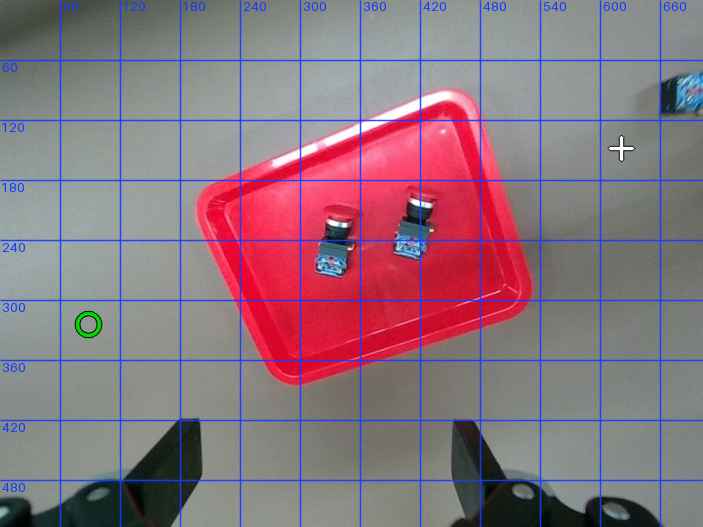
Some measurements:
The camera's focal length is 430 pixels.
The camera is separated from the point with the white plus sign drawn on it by 0.460 m.
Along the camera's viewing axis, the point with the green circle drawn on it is 0.560 m out.
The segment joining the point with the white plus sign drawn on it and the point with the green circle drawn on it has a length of 0.684 m.
